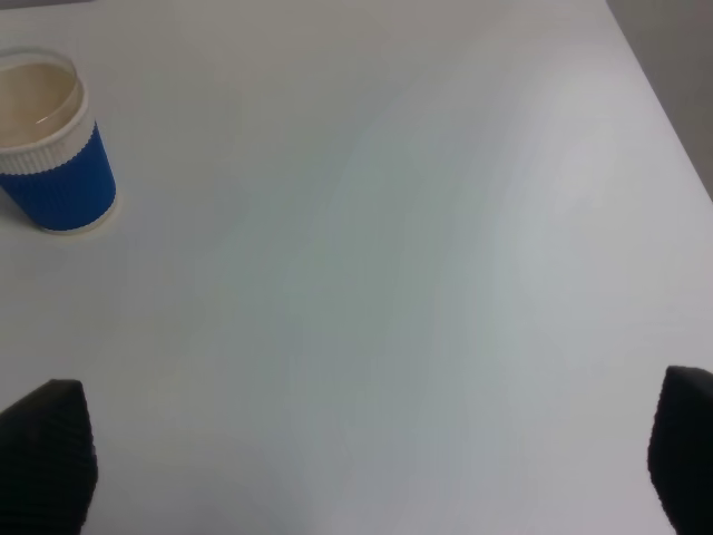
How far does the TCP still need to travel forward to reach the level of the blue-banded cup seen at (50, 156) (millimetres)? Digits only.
277
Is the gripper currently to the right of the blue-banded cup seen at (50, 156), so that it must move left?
yes
